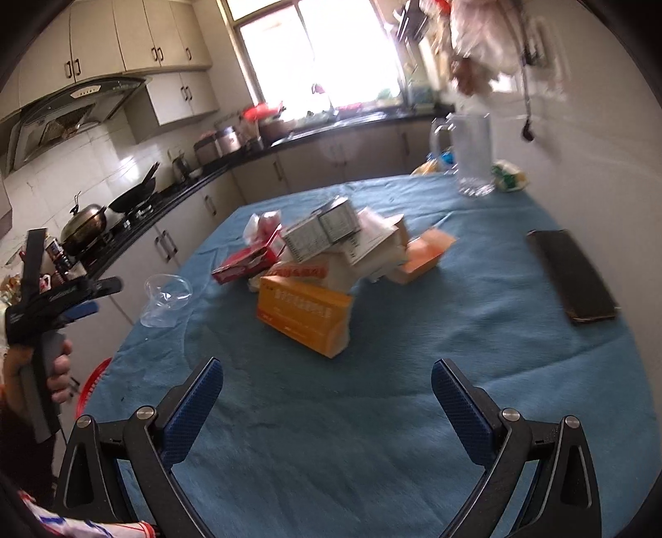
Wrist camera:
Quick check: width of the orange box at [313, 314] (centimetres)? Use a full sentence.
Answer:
The real-world width of the orange box at [313, 314] is close to 5.3 cm.
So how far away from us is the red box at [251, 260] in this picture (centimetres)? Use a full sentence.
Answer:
The depth of the red box at [251, 260] is 30.9 cm.
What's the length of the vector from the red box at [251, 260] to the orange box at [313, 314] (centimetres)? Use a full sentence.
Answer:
The distance separating the red box at [251, 260] and the orange box at [313, 314] is roughly 13.1 cm.
